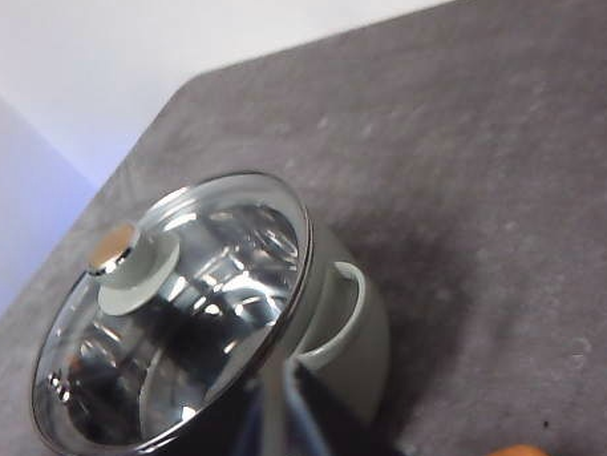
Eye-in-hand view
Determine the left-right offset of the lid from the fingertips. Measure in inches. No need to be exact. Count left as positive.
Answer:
3
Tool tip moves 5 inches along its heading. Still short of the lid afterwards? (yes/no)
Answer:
Yes
